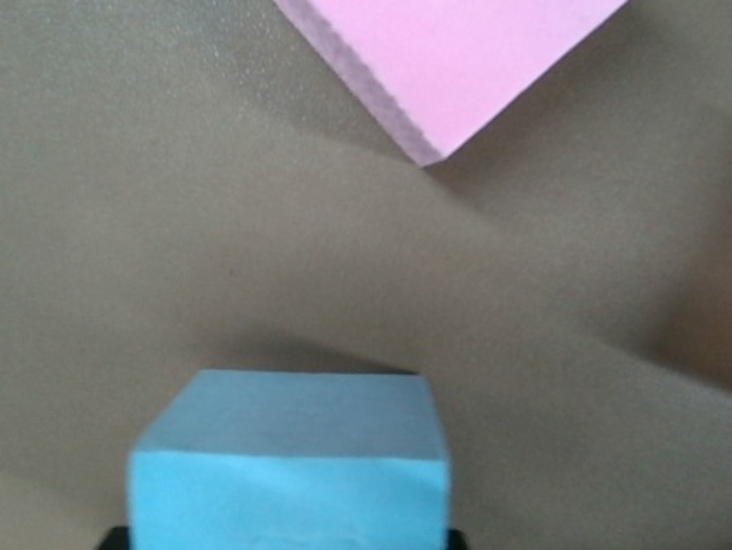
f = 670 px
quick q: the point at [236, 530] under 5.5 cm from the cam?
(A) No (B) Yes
(A) No
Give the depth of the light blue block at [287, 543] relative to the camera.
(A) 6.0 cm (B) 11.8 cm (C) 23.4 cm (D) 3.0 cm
(B) 11.8 cm
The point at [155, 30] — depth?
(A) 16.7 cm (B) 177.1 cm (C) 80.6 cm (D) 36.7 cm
(A) 16.7 cm
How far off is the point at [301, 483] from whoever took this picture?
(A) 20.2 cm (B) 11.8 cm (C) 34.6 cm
(B) 11.8 cm
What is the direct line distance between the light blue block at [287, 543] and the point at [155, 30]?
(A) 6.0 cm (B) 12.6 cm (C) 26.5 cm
(B) 12.6 cm
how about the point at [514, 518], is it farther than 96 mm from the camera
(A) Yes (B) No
(A) Yes
